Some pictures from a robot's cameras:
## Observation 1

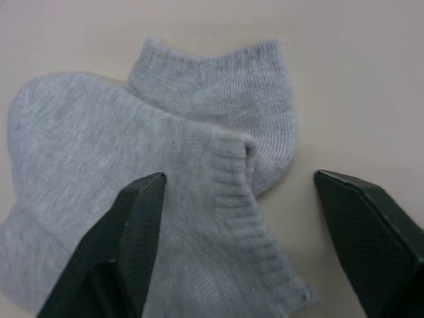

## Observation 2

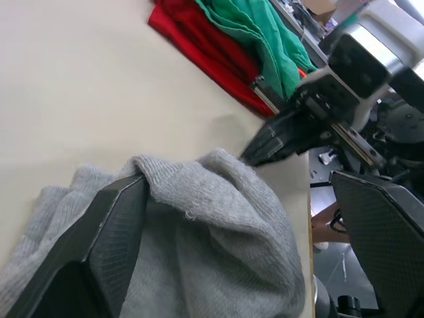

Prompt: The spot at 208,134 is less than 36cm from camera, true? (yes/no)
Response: Yes.

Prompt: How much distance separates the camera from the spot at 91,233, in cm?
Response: 6.1

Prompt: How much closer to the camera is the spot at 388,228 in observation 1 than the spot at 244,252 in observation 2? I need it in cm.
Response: 2.4

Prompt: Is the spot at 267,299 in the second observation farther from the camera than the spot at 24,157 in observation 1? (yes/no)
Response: No.

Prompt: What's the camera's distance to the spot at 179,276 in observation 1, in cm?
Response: 9.3

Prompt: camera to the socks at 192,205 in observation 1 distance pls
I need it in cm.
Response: 9.6

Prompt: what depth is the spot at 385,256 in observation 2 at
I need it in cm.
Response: 6.8

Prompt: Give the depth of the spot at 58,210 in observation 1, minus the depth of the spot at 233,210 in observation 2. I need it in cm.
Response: 2.6

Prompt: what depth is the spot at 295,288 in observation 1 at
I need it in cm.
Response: 8.4

